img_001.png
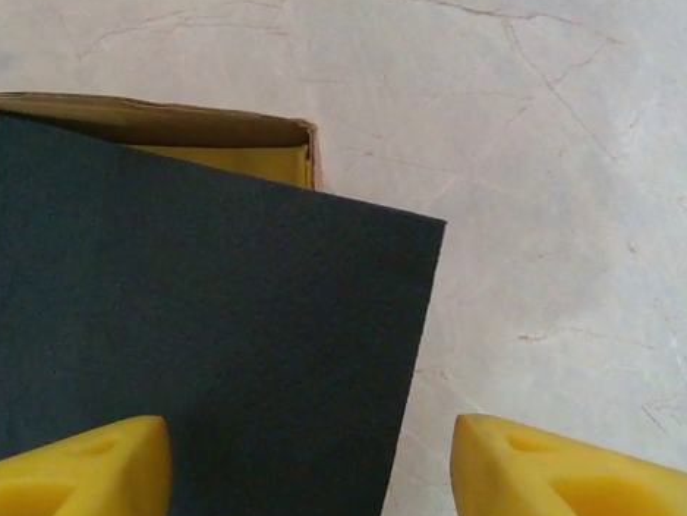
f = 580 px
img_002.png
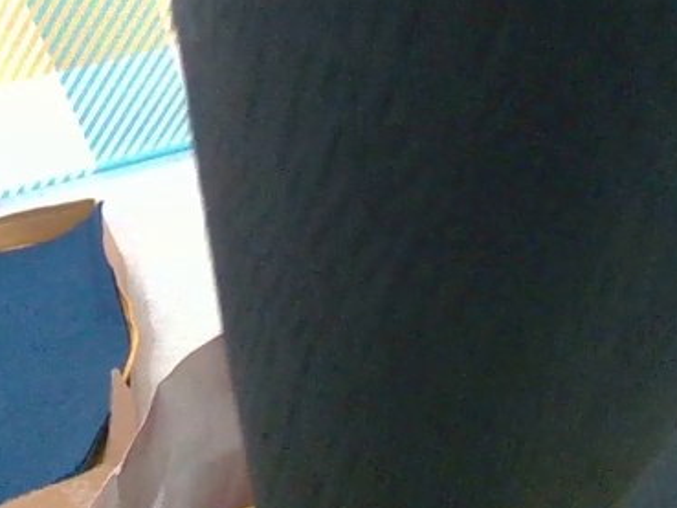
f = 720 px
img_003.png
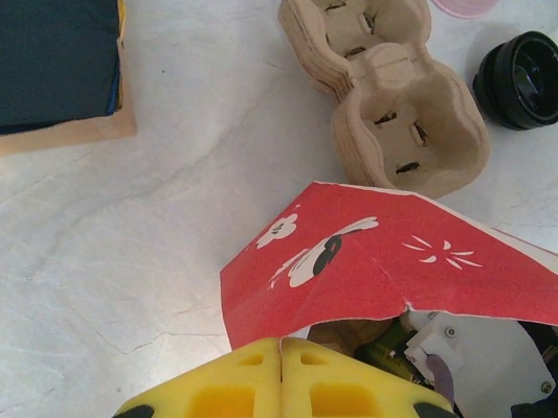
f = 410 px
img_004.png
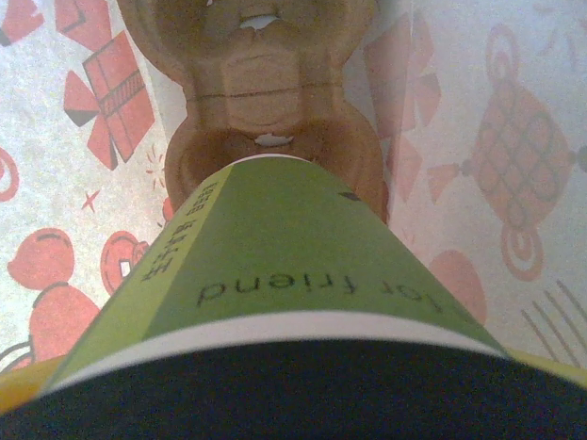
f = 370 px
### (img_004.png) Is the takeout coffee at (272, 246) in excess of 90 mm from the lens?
No

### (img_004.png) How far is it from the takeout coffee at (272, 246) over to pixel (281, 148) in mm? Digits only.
123

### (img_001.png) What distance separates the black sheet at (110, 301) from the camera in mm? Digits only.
101

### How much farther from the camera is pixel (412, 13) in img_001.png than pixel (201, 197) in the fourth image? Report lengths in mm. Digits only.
76

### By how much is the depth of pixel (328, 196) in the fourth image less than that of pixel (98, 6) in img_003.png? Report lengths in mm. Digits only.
238

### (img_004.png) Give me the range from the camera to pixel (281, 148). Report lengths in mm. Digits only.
175

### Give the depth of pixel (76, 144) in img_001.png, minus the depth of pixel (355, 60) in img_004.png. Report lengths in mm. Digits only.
-84

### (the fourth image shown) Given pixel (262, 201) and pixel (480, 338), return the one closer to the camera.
pixel (480, 338)

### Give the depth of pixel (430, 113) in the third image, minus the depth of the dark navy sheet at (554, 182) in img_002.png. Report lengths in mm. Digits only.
298

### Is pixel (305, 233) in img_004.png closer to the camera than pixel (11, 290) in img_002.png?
Yes

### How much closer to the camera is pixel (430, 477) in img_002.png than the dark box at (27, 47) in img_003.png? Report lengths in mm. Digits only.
258

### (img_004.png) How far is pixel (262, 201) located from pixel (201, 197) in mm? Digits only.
18

